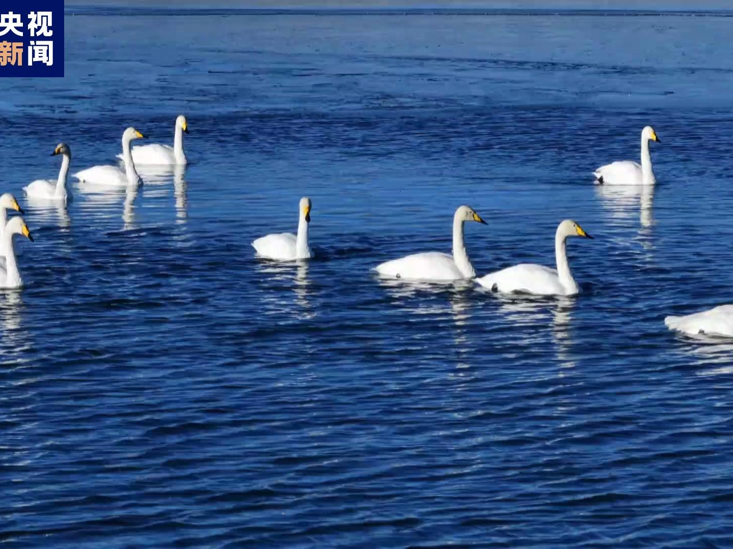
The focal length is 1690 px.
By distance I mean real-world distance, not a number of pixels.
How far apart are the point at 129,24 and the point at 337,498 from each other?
6883 centimetres

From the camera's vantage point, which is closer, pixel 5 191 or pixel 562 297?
pixel 562 297

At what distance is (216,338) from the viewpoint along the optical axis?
17.9m

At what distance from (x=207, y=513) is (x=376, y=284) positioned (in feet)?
29.4

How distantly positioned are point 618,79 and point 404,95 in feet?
26.9

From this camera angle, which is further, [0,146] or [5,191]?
[0,146]

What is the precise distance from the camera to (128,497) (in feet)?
41.3

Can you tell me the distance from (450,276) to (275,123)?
18.9 m

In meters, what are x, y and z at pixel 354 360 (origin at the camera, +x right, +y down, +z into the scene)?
(-0.12, 0.86, 17.00)

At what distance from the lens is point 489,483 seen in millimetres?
12981

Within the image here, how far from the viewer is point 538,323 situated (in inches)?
738

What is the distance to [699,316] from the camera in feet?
58.6

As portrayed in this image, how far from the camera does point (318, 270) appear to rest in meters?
22.1

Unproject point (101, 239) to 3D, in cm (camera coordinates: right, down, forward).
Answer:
(-382, -51, 2444)

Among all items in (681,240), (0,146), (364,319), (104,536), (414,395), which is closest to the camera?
(104,536)

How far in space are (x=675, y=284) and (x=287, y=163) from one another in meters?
13.6

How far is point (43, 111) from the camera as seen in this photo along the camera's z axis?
4217cm

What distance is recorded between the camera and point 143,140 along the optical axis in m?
37.3

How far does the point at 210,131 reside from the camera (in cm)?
3849

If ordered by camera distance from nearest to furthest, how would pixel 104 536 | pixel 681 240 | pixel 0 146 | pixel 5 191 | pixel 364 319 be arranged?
pixel 104 536, pixel 364 319, pixel 681 240, pixel 5 191, pixel 0 146

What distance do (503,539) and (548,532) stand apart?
35 centimetres

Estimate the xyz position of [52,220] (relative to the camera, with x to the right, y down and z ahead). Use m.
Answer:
(-4.90, -0.85, 26.47)
